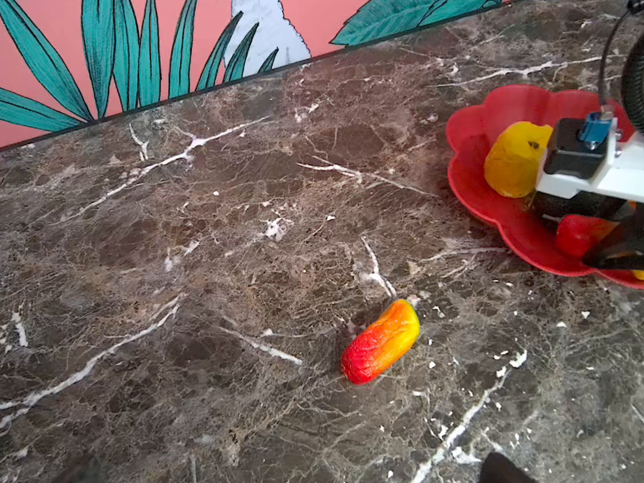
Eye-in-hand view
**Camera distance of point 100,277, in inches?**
Maybe 14.8 in.

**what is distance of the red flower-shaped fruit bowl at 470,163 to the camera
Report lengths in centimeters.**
45.7 cm from the camera.

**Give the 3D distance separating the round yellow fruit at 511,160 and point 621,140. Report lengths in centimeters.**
15.3 cm

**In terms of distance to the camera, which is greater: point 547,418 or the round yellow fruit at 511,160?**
That would be the round yellow fruit at 511,160.

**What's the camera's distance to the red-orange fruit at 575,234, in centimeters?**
About 36.3 cm.

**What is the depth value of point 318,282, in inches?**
About 15.3 in from the camera.

